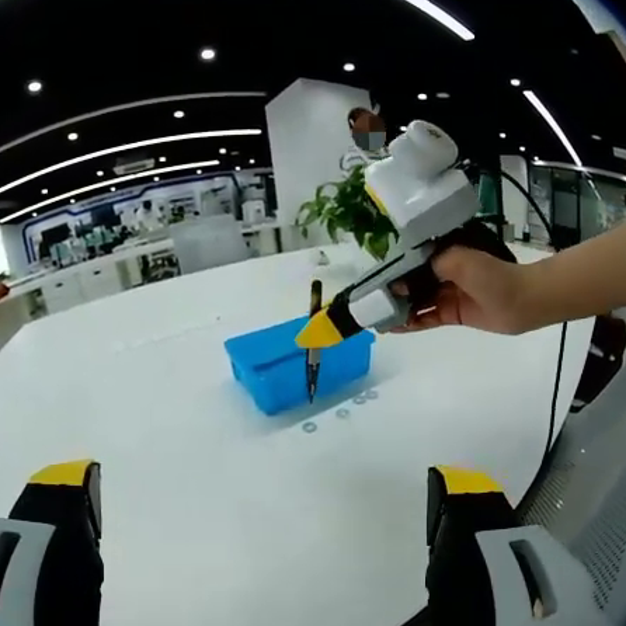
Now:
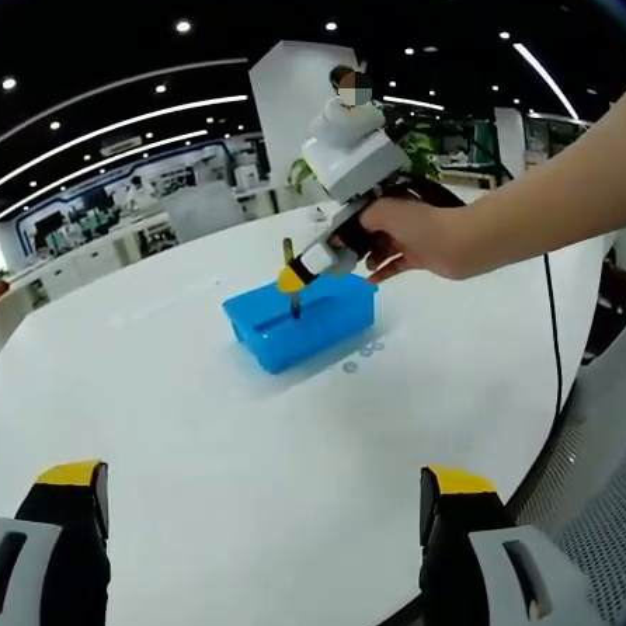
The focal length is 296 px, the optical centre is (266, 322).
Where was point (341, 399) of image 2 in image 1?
[334, 444]
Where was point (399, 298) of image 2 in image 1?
[397, 350]
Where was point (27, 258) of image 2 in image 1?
[30, 266]
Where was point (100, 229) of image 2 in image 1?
[104, 247]
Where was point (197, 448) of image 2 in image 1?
[189, 481]
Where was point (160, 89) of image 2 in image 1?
[178, 114]
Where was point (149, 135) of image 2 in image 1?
[162, 159]
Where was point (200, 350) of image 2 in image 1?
[197, 384]
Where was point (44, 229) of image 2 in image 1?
[49, 239]
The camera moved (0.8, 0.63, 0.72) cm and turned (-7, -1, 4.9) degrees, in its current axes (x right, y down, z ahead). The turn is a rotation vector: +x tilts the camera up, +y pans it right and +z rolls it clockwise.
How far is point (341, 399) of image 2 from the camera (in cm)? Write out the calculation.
Same point in image 1: (334, 444)
Lens distortion: too large to triangulate
Estimated depth ≈ 26.8 cm
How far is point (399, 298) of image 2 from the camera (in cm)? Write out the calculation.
Same point in image 1: (397, 350)
Lens distortion: too large to triangulate
Estimated depth ≈ 40.3 cm
